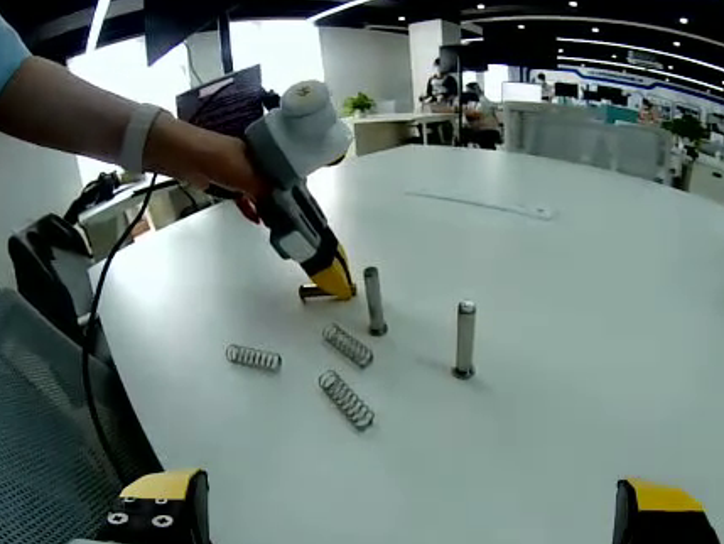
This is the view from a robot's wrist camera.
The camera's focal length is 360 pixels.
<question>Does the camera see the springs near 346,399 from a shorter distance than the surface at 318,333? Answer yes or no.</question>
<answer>Yes</answer>
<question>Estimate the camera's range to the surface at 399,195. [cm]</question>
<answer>About 68.6 cm.</answer>
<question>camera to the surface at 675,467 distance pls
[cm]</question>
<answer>About 13.0 cm.</answer>
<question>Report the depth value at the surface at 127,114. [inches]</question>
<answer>The surface at 127,114 sits about 8.8 in away.</answer>
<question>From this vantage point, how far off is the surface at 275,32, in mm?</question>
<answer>3845 mm or so.</answer>
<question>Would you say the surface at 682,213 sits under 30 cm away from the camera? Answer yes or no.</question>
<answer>No</answer>
